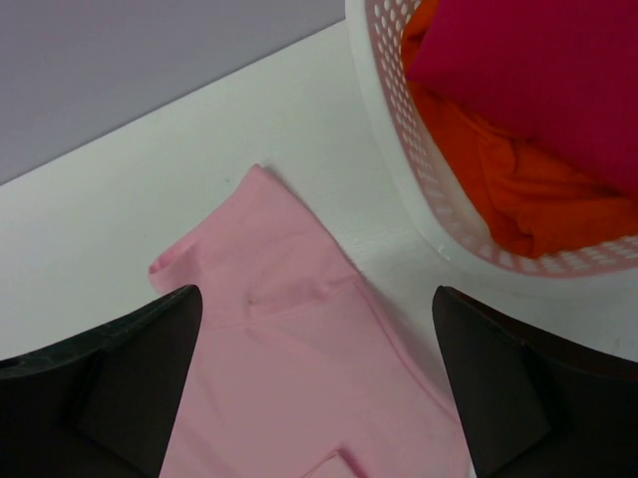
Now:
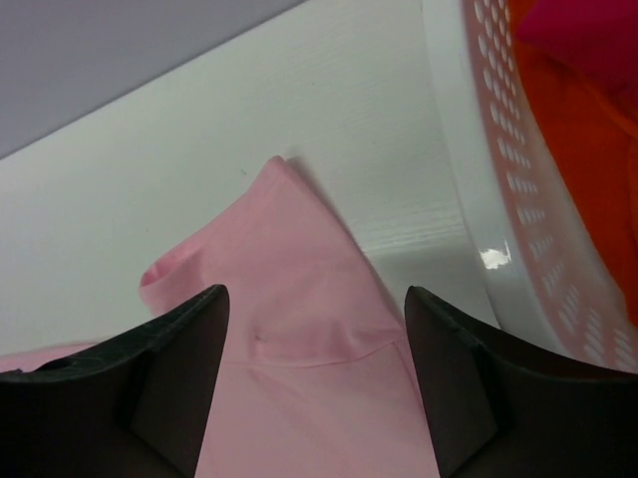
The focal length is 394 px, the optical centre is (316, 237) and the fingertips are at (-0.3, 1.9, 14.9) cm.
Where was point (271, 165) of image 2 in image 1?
[252, 172]
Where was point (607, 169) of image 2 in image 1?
[468, 151]
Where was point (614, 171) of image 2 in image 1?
[472, 152]
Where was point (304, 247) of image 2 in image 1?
[281, 228]
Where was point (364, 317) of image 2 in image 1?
[330, 270]
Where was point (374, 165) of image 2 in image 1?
[328, 165]
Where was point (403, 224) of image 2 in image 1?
[352, 202]
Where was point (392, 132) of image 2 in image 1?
[339, 141]
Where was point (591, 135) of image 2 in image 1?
[457, 132]
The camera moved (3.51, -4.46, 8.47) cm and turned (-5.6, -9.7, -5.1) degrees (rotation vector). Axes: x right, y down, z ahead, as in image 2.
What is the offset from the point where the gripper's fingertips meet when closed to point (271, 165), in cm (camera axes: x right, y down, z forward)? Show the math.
Match in image 1: (252, 172)
Lens distortion: small
With the camera's turn undone = (252, 172) rotated by (5.6, 9.7, 5.1) degrees = (326, 130)
Parallax in x = 326 - 271 = 55 px
Pixels from centre = 326 - 316 = 10 px
Depth = (focal length * move right - pixels from centre * move ahead) / parallax = (394 * 3.51 - 10 * 8.47) / 55 = (1382.94 - 84.7) / 55 = 1298.24 / 55 = 23.6 cm
Right of the camera = (x - centre x) * depth / focal length = (271 - 316) * 23.6 / 394 = -2.7 cm
Down from the camera = (y - centre y) * depth / focal length = (165 - 237) * 23.6 / 394 = -4.3 cm
From the fingertips = (right, down, depth) - fingertips = (-2.7, -4.3, 23.6) - (-0.3, 1.9, 14.9) = (-2.4, -6.2, 8.7) cm
Would the fingertips close on that exact spot? no
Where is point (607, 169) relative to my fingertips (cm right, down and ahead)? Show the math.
Match in image 1: (468, 151)
Lens distortion: small
With the camera's turn undone = (468, 151) rotated by (5.6, 9.7, 5.1) degrees = (566, 119)
Parallax in y = 119 - 169 = -50 px
Pixels from centre = 119 - 237 = -118 px
Depth = (focal length * move down - pixels from centre * move ahead) / parallax = (394 * (-4.46) - (-118) * 8.47) / (-50) = (-1757.24 - (-999.46)) / (-50) = -757.78 / (-50) = 15.2 cm
Right of the camera ~ 11.4 cm
Down from the camera ~ -2.7 cm
From the fingertips = (right, down, depth) - fingertips = (11.4, -2.7, 15.2) - (-0.3, 1.9, 14.9) = (11.7, -4.6, 0.3) cm
Would the fingertips close on that exact spot? no
